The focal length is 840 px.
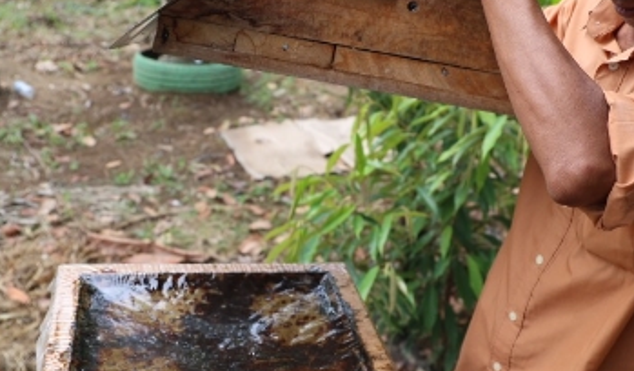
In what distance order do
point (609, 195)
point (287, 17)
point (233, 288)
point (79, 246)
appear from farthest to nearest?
point (79, 246), point (233, 288), point (287, 17), point (609, 195)

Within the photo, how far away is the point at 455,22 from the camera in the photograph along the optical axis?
1.58 metres

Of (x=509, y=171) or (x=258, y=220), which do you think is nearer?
(x=509, y=171)

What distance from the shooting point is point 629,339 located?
154 centimetres

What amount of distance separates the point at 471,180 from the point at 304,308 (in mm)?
1167

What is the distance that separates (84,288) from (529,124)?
1.07 meters

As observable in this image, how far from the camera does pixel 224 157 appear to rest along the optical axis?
545 centimetres

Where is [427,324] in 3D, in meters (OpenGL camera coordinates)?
(0.42, -0.53, -3.17)

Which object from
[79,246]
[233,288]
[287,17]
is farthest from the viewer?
[79,246]

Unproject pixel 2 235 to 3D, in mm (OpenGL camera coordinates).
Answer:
(-1633, -260, -4313)

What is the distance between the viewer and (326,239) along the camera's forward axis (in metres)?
3.29

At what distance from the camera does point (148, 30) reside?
161 cm

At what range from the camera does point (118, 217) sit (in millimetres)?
4584

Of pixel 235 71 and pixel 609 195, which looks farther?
pixel 235 71

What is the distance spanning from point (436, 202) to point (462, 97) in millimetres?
1368

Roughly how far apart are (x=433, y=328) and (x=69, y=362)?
2.00 meters

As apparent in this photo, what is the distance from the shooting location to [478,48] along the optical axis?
5.21 feet

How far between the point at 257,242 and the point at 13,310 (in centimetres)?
127

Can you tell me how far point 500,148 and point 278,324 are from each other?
1340mm

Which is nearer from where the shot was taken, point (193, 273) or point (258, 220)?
point (193, 273)

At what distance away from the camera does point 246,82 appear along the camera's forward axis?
266 inches

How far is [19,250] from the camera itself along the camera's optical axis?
4.11 m

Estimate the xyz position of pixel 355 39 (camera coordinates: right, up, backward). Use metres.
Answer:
(0.08, 0.29, -1.65)
